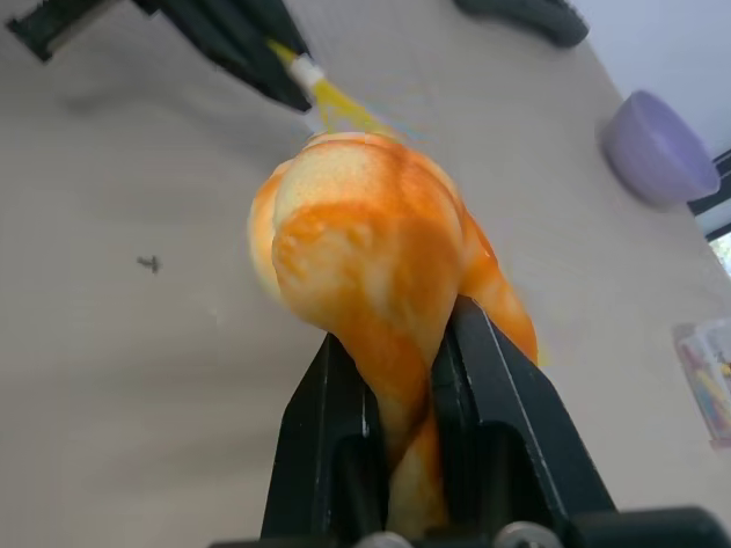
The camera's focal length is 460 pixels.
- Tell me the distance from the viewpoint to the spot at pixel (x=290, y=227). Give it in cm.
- 6.2cm.
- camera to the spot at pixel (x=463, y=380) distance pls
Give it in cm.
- 6.4cm.
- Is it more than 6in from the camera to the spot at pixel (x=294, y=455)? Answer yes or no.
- No.
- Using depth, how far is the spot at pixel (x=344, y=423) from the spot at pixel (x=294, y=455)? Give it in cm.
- 0.8cm.
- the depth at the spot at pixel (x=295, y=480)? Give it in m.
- 0.057m.
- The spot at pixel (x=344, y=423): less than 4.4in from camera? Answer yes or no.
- Yes.
